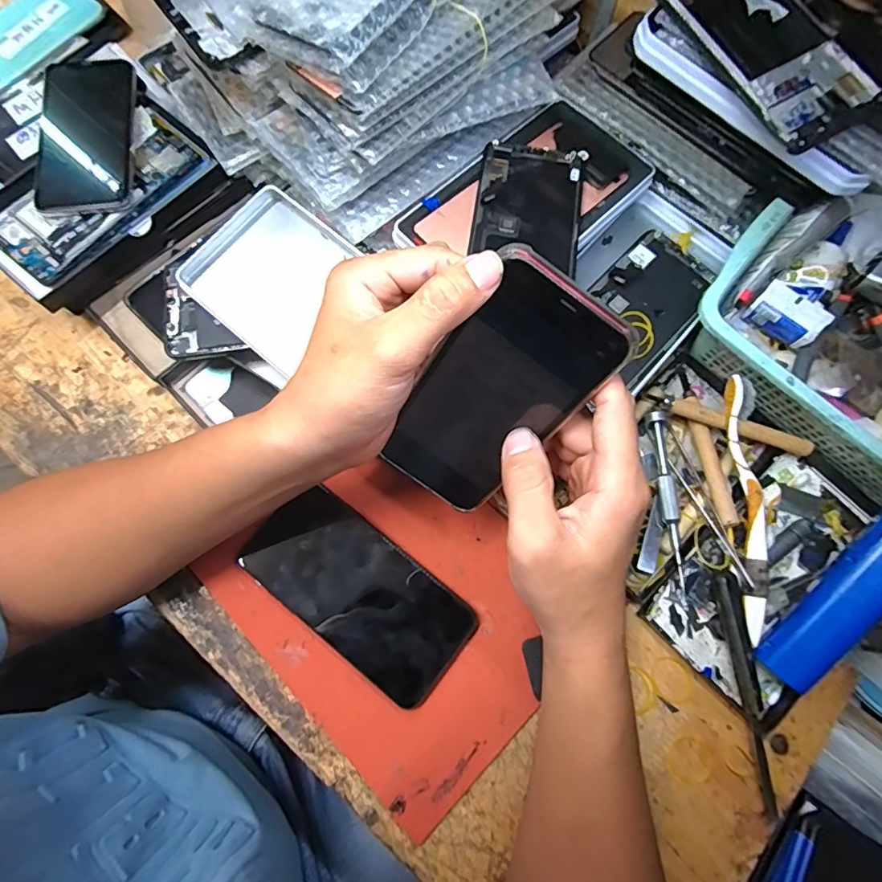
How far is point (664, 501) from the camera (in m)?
0.351
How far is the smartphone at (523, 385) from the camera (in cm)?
26.6
